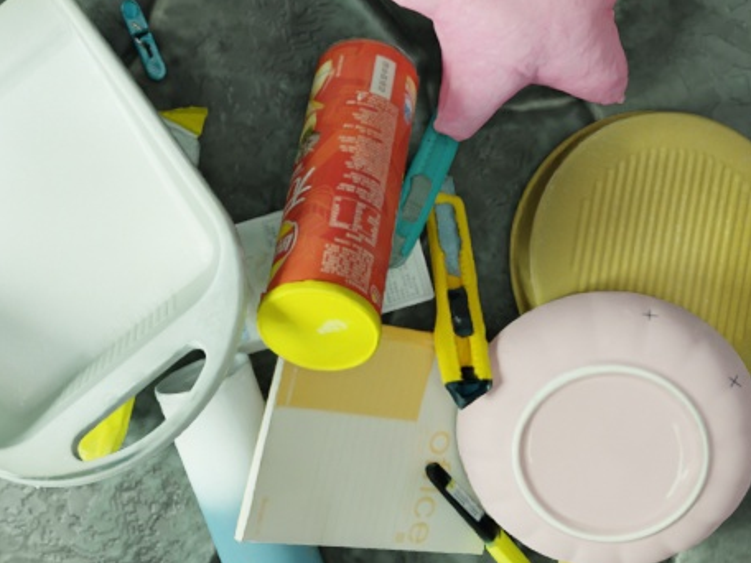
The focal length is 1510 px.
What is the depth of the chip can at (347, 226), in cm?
91.0
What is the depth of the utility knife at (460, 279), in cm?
97.0
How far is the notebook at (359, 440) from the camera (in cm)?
96.2
